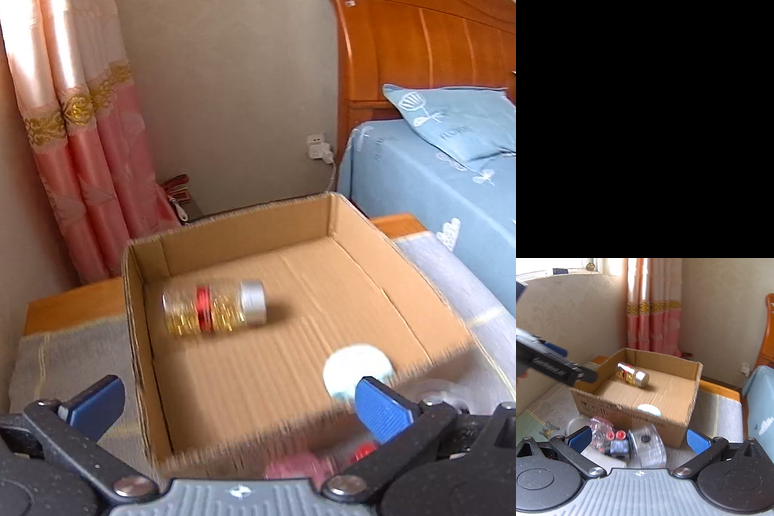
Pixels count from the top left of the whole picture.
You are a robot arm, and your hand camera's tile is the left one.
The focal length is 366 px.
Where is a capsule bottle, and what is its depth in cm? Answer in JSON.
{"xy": [213, 307], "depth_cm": 32.4}
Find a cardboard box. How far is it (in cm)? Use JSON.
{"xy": [335, 219], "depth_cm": 42.7}
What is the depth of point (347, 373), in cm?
27.4
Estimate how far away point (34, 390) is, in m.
0.32
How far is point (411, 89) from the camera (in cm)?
102.0
